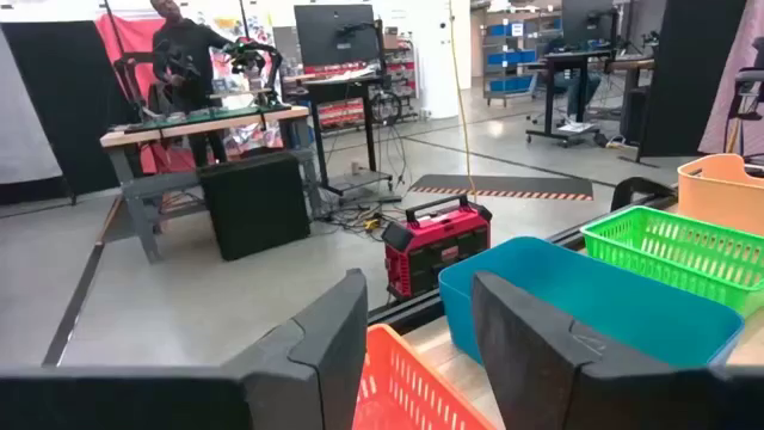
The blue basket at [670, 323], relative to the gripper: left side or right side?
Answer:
It's right for the blue basket at [670, 323].
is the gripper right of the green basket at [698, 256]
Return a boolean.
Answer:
false
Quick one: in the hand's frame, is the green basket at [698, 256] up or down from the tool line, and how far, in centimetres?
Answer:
You'd move 12 centimetres down.
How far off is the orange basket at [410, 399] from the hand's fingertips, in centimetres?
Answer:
My estimate: 19 centimetres.
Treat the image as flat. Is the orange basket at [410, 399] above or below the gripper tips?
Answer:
The orange basket at [410, 399] appears below the gripper tips in the image.
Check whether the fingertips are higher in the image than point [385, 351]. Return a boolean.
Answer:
True.
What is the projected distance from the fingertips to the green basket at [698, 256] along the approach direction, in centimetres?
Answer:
That'd be 27 centimetres.
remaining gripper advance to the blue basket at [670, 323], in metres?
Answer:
0.15 metres forward.
